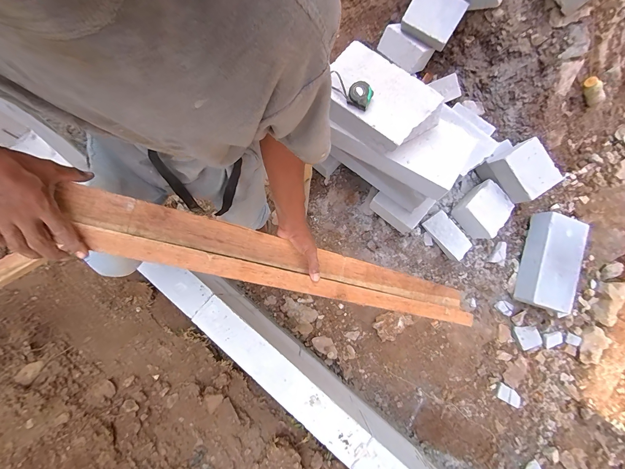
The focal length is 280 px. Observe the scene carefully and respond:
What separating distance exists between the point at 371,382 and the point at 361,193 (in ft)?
2.651

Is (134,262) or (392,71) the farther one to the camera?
(392,71)

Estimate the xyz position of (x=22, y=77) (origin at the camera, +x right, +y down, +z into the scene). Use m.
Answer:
(-0.229, -0.124, 0.225)

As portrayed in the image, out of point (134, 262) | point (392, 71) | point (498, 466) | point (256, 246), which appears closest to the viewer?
point (256, 246)

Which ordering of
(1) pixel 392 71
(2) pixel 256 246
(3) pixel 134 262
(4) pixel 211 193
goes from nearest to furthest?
1. (2) pixel 256 246
2. (4) pixel 211 193
3. (3) pixel 134 262
4. (1) pixel 392 71

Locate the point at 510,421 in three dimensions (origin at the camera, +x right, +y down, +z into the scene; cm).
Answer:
(82.9, 78.3, 118.8)

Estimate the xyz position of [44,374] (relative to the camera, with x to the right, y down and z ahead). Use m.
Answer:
(-0.867, 0.452, 0.920)

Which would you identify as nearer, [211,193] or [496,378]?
[211,193]

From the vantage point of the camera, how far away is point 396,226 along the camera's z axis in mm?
1166

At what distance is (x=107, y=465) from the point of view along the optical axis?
790mm

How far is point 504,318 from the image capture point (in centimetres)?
126.3

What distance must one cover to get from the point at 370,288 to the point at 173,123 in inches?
20.44

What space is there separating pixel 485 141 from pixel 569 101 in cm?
51.7

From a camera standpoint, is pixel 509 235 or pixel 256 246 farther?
pixel 509 235

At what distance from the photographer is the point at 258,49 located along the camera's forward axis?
175mm

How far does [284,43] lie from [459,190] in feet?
4.142

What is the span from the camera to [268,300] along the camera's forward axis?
1.263 metres

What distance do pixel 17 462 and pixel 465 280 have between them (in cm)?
157.8

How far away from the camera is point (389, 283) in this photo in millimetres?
690

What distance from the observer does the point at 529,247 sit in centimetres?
125.4

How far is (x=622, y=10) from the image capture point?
1101 millimetres

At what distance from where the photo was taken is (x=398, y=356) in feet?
3.957

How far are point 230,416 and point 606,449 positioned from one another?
1.600 meters
